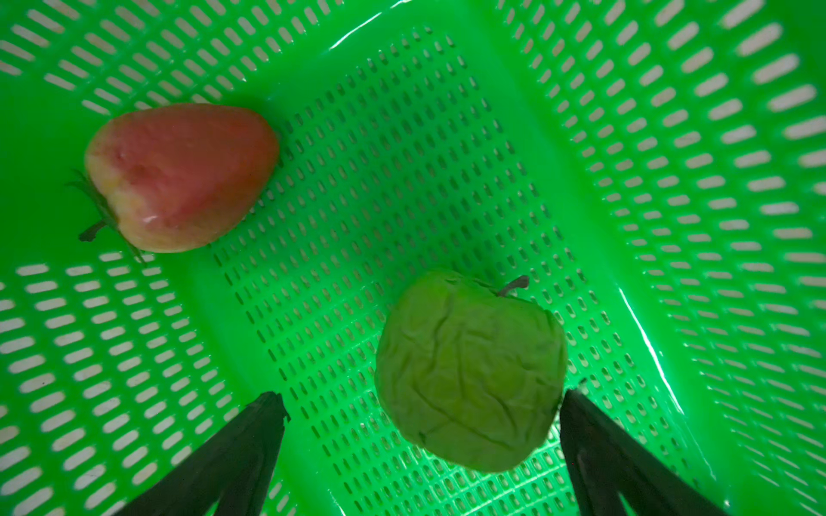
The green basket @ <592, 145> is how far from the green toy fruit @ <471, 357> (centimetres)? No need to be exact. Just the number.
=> 10
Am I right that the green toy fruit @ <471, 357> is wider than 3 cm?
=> yes
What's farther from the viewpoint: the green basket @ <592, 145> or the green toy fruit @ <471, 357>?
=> green basket
